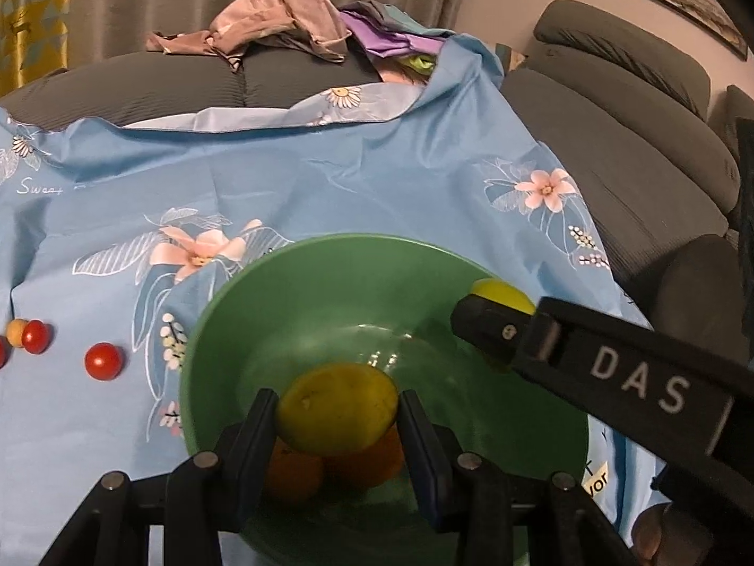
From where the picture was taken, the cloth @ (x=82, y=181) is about 358 millimetres away.
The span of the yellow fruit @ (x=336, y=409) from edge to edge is 41 millimetres.
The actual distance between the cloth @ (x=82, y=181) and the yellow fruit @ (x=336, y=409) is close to 540 millimetres.
